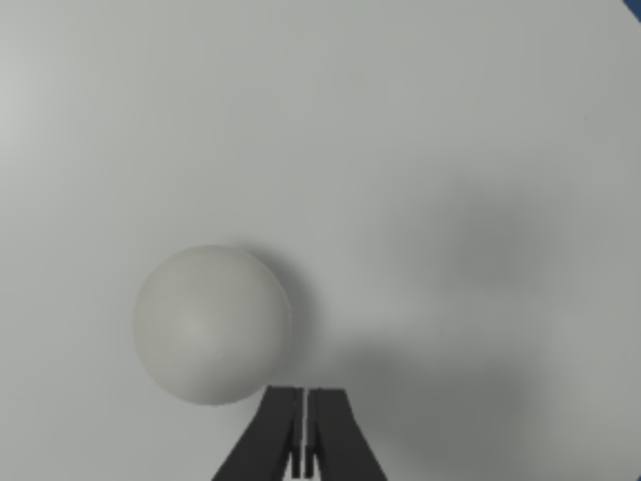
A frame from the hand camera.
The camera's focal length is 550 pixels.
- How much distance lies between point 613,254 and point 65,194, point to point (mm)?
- ~312 mm
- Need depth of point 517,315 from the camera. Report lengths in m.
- That's 0.303 m.
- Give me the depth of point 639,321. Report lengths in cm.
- Around 33.3 cm.
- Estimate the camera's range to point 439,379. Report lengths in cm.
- It's about 29.6 cm away.
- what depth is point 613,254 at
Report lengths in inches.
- 12.5 in from the camera.
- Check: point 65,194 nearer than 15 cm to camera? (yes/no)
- no
